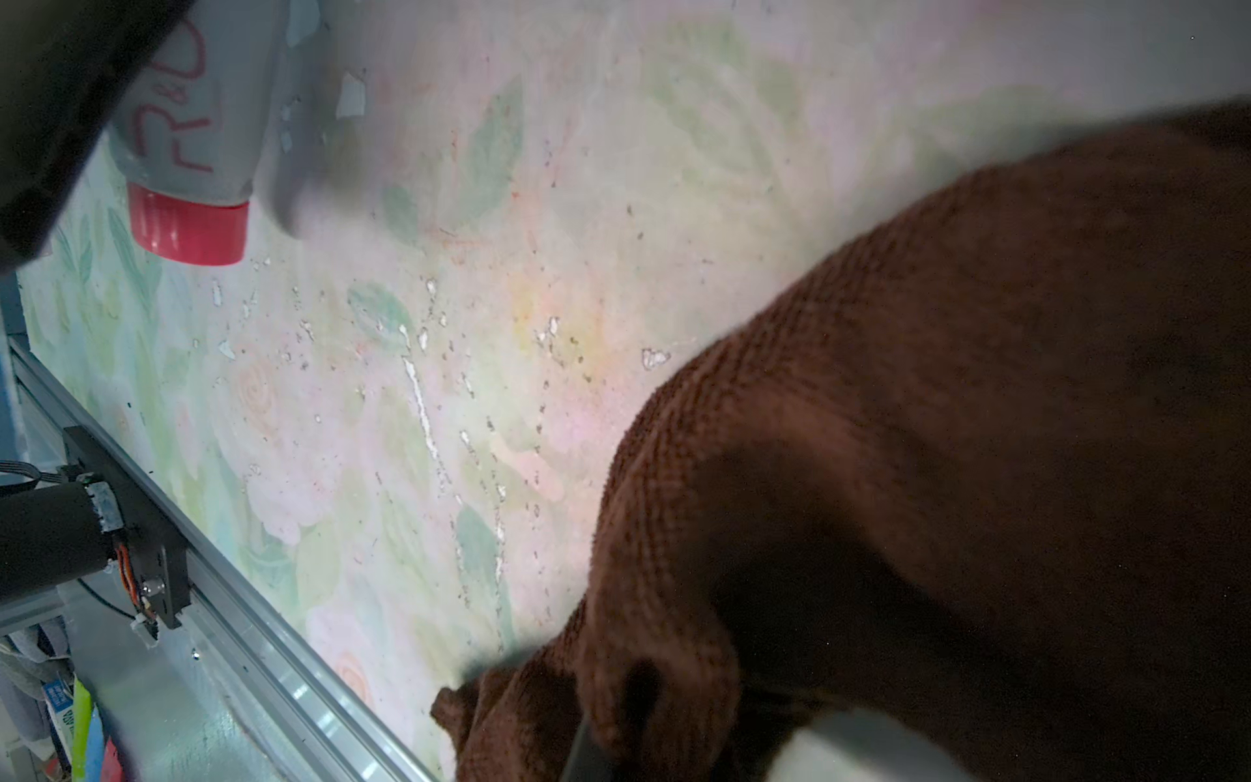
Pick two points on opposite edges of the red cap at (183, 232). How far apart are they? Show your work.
Physical size ≈ 1.9 cm
Edge pixels: (179, 262), (188, 201)
Size in the image = √((188 - 179)² + (262 - 201)²) = 62 px
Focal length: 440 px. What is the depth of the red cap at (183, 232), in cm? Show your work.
Depth = focal length · physical size / size in the image = 440 · 1.9 / 62 = 13.5 cm
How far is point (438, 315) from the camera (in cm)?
13.6
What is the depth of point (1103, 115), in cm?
6.3
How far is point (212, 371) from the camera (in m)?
0.224
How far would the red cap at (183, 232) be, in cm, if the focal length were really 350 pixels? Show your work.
Depth = focal length · physical size / size in the image = 350 · 1.9 / 62 = 10.7 cm
